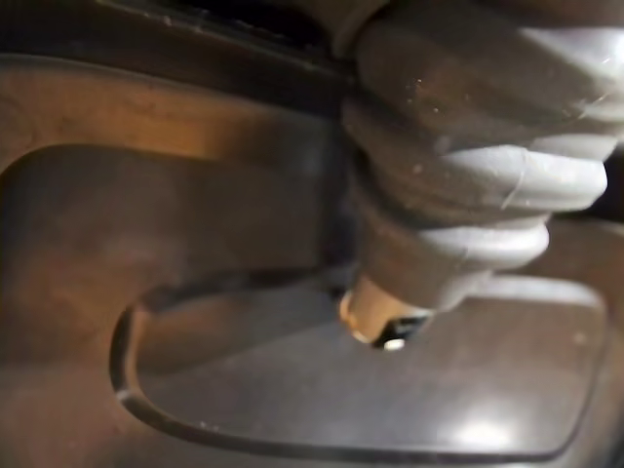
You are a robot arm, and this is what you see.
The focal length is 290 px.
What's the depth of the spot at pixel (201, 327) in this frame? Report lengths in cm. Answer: Roughly 12.1 centimetres from the viewpoint.
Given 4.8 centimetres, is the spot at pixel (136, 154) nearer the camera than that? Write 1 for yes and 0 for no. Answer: 0
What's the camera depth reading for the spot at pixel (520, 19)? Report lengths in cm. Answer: It's about 6.2 centimetres away.
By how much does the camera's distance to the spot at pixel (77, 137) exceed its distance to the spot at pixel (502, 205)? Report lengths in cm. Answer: Something like 2.7 centimetres.
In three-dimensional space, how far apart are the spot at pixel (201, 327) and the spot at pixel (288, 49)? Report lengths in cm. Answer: Looks like 10.8 centimetres.
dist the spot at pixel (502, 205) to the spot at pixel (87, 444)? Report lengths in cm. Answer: Straight line: 17.5 centimetres.
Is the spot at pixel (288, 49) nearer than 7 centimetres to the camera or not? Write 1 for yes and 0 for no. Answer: 0
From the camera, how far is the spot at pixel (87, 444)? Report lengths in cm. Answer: Depth: 12.2 centimetres.
